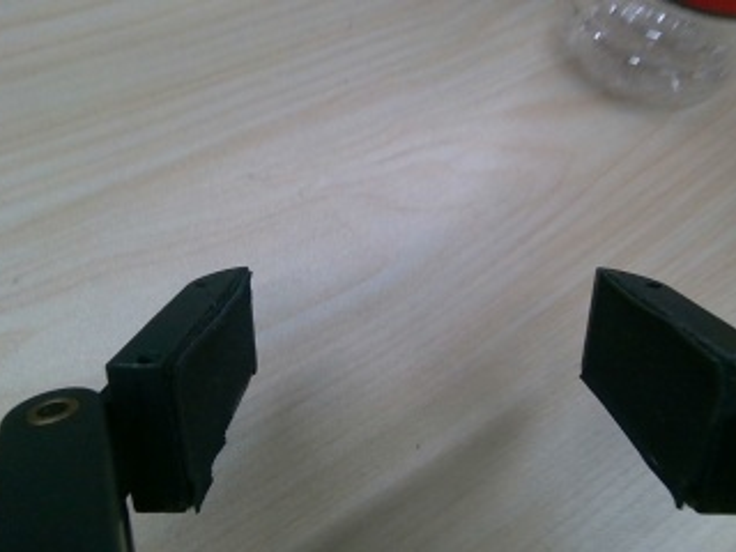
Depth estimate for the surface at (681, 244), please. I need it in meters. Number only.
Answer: 0.14
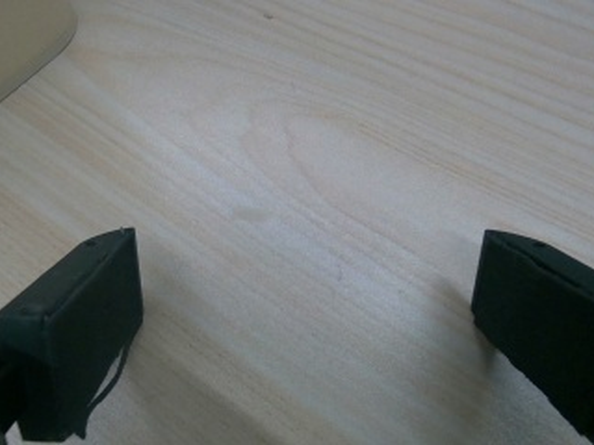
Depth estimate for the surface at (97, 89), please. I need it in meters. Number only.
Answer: 0.17
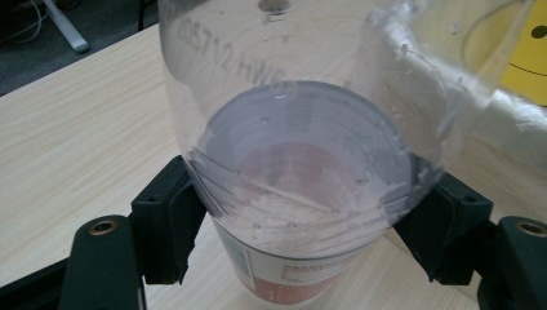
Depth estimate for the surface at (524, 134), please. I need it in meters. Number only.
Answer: 0.09
